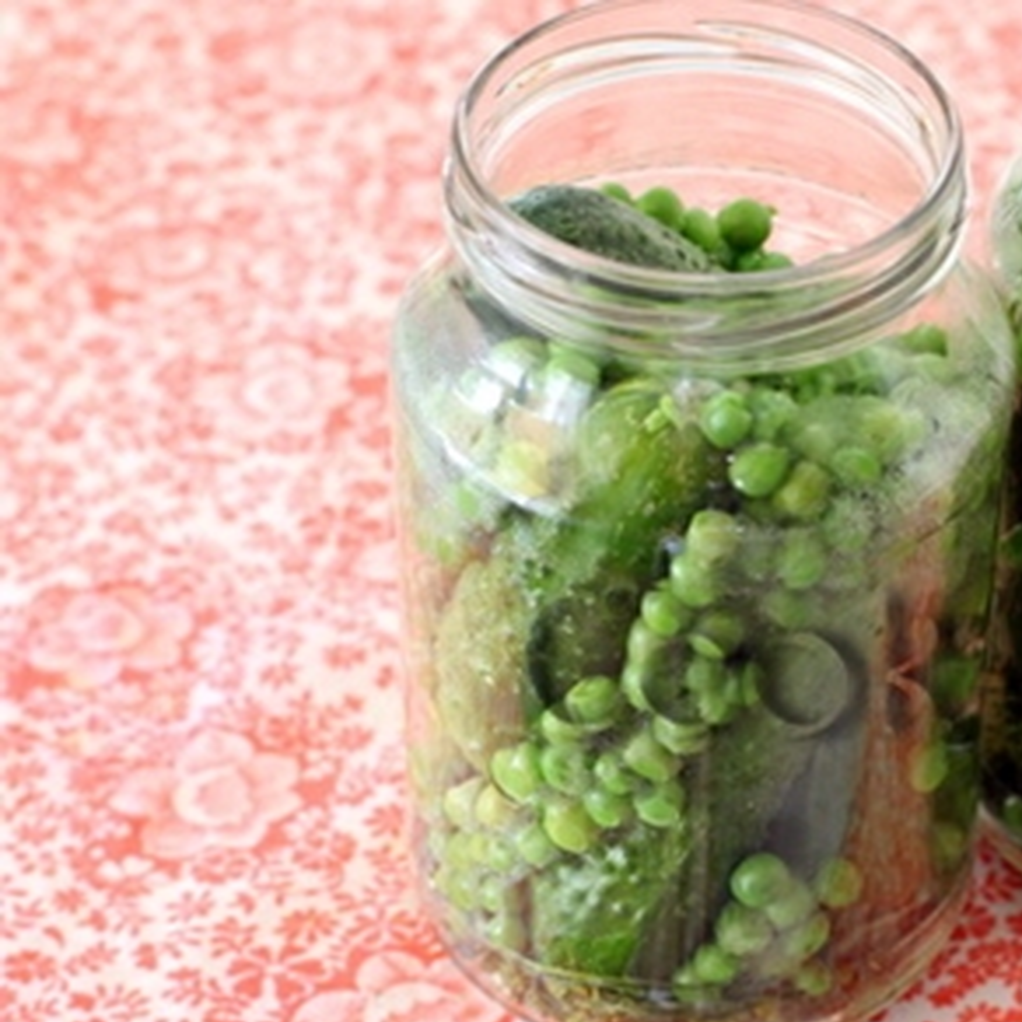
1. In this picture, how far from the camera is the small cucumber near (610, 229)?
Roughly 26.8 inches.
